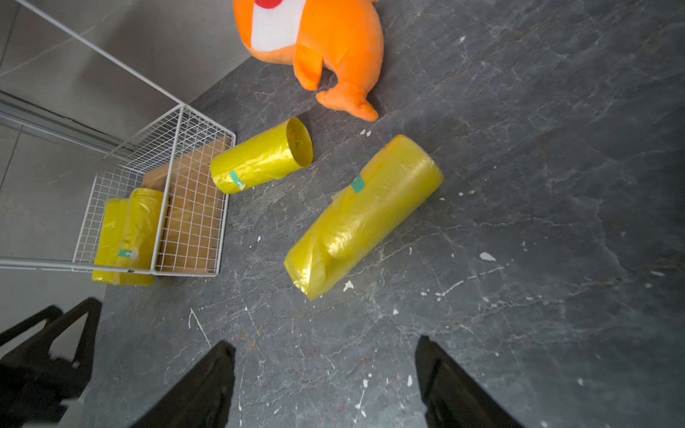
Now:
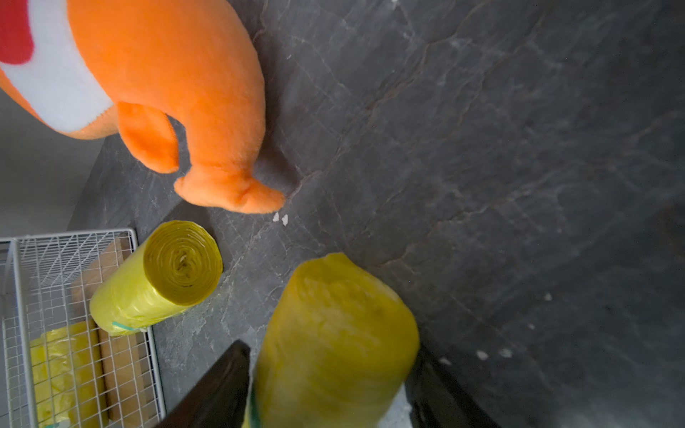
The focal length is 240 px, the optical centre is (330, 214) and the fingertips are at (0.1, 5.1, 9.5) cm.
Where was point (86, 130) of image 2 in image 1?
[269, 54]
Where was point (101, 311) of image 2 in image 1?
[222, 166]
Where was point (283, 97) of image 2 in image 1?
[387, 71]
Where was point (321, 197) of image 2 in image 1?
[395, 122]
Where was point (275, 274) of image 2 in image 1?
[352, 163]
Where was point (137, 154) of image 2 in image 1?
[299, 74]
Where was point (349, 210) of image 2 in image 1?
[411, 130]
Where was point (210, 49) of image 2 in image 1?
[371, 32]
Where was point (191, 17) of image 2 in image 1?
[367, 16]
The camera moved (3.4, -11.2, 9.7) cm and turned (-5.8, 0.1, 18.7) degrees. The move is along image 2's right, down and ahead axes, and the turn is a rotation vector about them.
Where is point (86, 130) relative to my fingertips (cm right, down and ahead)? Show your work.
Match in image 1: (269, 54)
Lens distortion: small
With the camera's turn undone = (269, 54) rotated by (5.8, -0.1, -18.7) degrees = (208, 48)
Disparity in x = 208 - 86 = 122 px
Pixels from centre = 208 - 330 = -122 px
Depth = (focal length * move right - pixels from centre * move ahead) / disparity = (240 * 3.4 - (-122) * 9.7) / 122 = (816 - (-1183.4)) / 122 = 1999.4 / 122 = 16.4 cm
Right of the camera: about -16.7 cm
Down from the camera: about -5.4 cm
Offset = (right, down, depth) - fingertips = (-16.7, -5.4, 16.4) - (0.1, 5.1, 9.5) = (-16.8, -10.5, 6.9) cm
Between the fingers? no
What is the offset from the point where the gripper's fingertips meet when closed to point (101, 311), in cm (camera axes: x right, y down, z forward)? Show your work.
Match in image 1: (222, 166)
Lens distortion: small
With the camera's turn undone = (222, 166) rotated by (5.8, -0.1, -18.7) degrees = (206, 179)
Disparity in y = 179 - 311 = -132 px
Pixels from centre = 179 - 214 = -35 px
Depth = (focal length * move down - pixels from centre * move ahead) / disparity = (240 * (-11.2) - (-35) * 9.7) / (-132) = (-2688 - (-339.5)) / (-132) = -2348.5 / (-132) = 17.8 cm
Right of the camera: about -17.0 cm
Down from the camera: about 6.7 cm
Offset = (right, down, depth) - fingertips = (-17.0, 6.7, 17.8) - (0.1, 5.1, 9.5) = (-17.1, 1.6, 8.3) cm
Between the fingers? no
